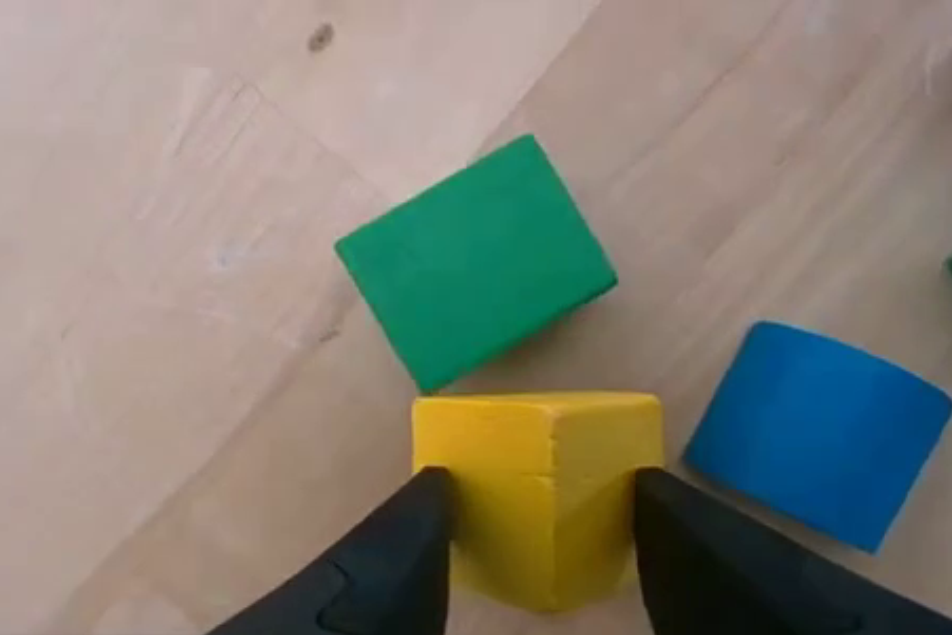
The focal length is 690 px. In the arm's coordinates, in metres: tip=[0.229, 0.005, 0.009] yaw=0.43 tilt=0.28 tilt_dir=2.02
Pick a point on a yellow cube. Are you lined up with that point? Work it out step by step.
Yellow cube: at (543, 452)
Where the gripper would land: (535, 505)
Gap right in the picture ~ 0.000 m
Gap up in the picture ~ 0.011 m
Picture right, in the arm's axes = (cos(yaw), sin(yaw)) = (cos(0.43), sin(0.43)) = (0.909, 0.417)
Picture up, in the arm's axes = (-sin(yaw), cos(yaw)) = (-0.417, 0.909)
Move = gap right * picture right + gap up * picture up = 0.000 * (0.909, 0.417) + 0.011 * (-0.417, 0.909) = (-0.005, 0.010) m
Goal = tip + move = (0.229, 0.005) + (-0.005, 0.010) = (0.224, 0.015) m
Distance to move = sqrt((-0.005)**2 + 0.010**2) = 0.011 m
Lined up (within 0.02 m)? 0.011 < 0.02, so yes
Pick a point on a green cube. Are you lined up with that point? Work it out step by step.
Green cube: at (478, 262)
Where the gripper would land: (535, 505)
Gap right in the picture ~ -0.010 m
Gap up in the picture ~ 0.039 m
Picture right, in the arm's axes = (cos(yaw), sin(yaw)) = (cos(0.43), sin(0.43)) = (0.909, 0.417)
Picture up, in the arm's axes = (-sin(yaw), cos(yaw)) = (-0.417, 0.909)
Move = gap right * picture right + gap up * picture up = -0.010 * (0.909, 0.417) + 0.039 * (-0.417, 0.909) = (-0.025, 0.031) m
Goal = tip + move = (0.229, 0.005) + (-0.025, 0.031) = (0.204, 0.036) m
Distance to move = sqrt((-0.025)**2 + 0.031**2) = 0.040 m
Lined up (within 0.02 m)? 0.040 >= 0.02, so no
